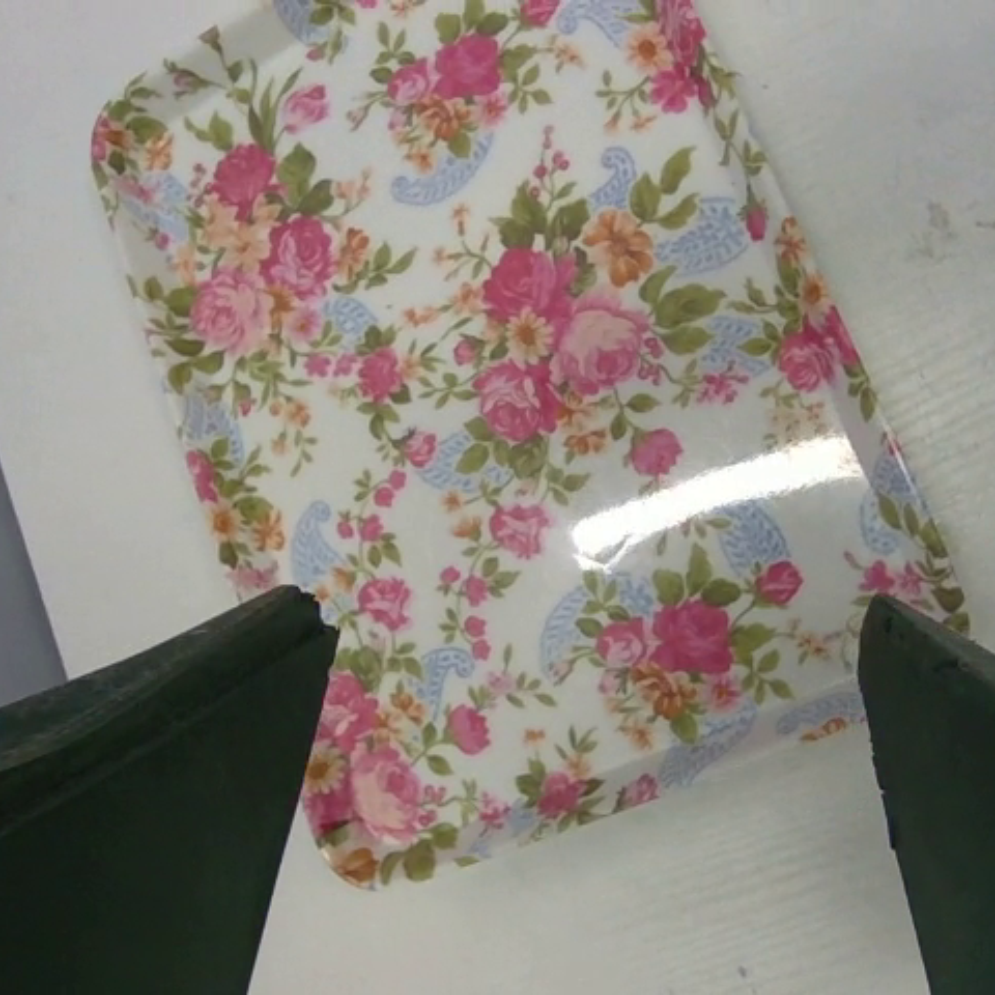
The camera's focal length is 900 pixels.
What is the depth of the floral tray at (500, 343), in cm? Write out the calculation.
Physical span ≈ 21.8 cm
Edge pixels: (197, 493), (820, 276)
Apparent span = √((820 - 197)² + (493 - 276)²) = 660 px
Depth = focal length · physical span / apparent span = 900 · 21.8 / 660 = 29.7 cm
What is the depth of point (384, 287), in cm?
30.5
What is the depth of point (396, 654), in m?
0.297
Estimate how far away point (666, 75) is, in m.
0.282
